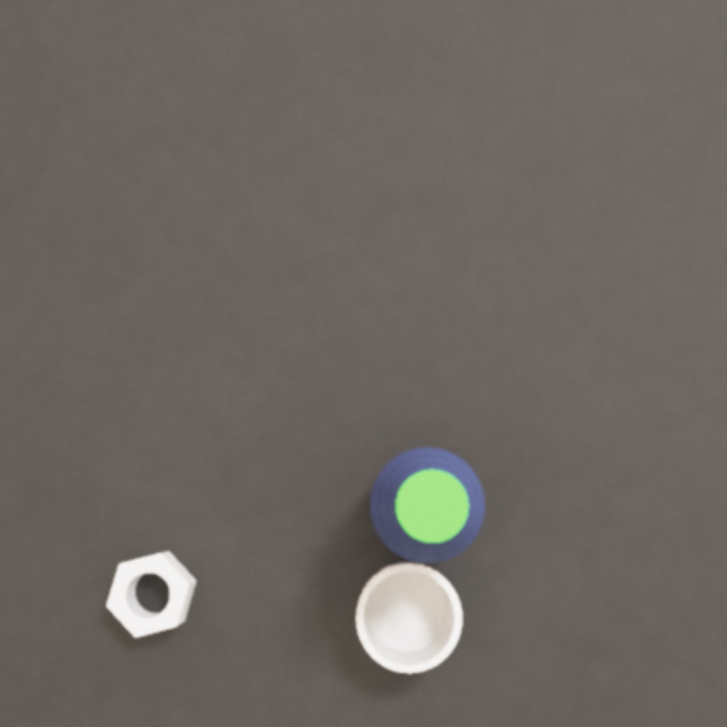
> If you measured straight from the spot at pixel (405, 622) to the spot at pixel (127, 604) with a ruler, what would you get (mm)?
149
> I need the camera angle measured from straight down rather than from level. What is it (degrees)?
8
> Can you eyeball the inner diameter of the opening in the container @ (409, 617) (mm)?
47
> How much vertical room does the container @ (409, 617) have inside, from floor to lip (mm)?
34
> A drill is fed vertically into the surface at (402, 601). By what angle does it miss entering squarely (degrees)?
0
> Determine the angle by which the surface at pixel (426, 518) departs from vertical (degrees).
90
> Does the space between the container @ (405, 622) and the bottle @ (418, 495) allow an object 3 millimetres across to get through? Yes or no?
yes
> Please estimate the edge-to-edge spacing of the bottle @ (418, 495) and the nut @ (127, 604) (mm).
103
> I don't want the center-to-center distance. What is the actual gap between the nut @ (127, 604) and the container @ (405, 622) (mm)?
91
